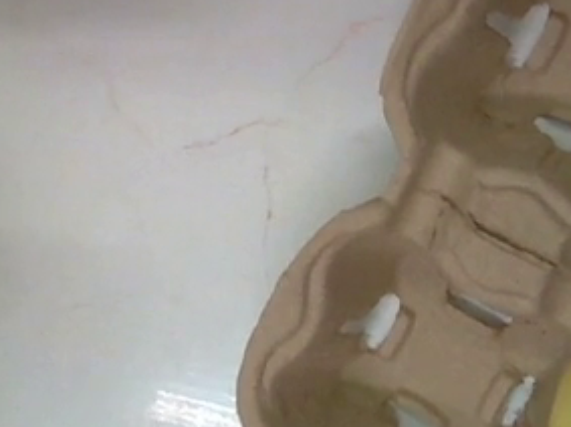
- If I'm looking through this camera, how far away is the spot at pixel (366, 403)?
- 293 mm
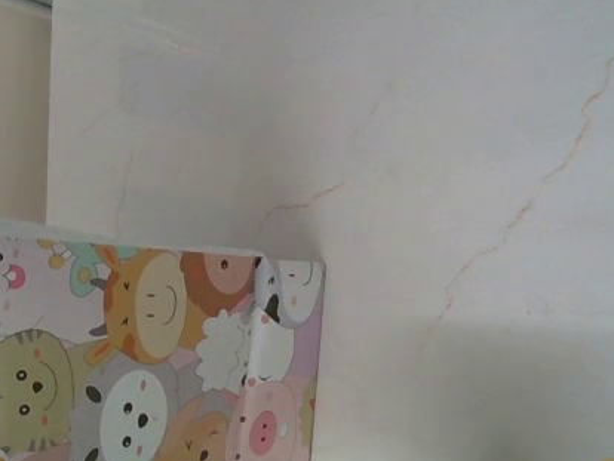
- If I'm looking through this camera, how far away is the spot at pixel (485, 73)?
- 314 mm
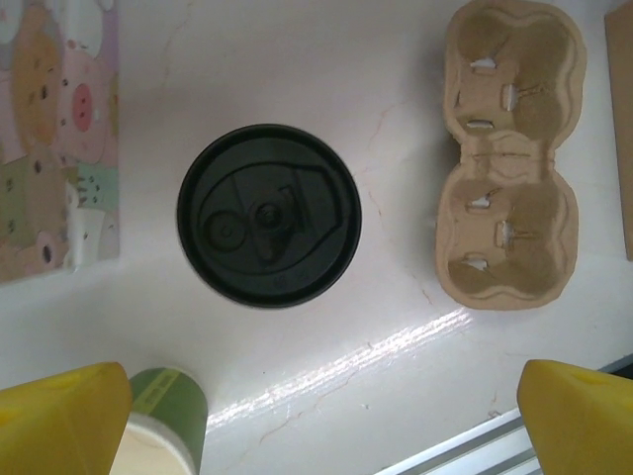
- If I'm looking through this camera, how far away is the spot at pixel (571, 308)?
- 323 mm
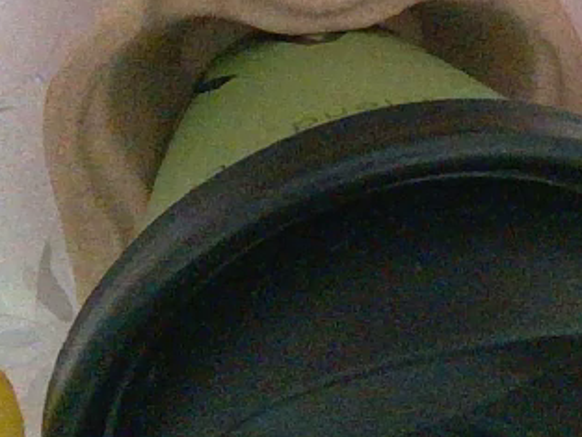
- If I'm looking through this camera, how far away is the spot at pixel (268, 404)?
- 67 mm
